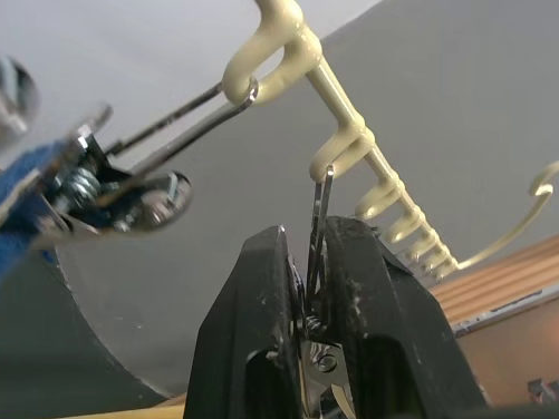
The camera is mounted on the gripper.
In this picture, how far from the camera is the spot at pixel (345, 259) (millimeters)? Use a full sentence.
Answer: The estimated depth of the spot at pixel (345, 259) from the camera is 78 millimeters.
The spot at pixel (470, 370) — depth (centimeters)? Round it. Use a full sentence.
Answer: Relative to the camera, the spot at pixel (470, 370) sits at a depth of 6 centimeters.
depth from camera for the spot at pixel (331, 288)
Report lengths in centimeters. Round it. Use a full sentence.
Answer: The distance from the camera to the spot at pixel (331, 288) is 8 centimeters.
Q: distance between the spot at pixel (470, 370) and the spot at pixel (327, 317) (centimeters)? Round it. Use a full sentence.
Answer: Measured in 3D, the distance from the spot at pixel (470, 370) to the spot at pixel (327, 317) is 3 centimeters.
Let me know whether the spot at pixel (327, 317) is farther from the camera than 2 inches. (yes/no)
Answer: yes
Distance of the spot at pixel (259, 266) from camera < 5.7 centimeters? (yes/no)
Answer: no
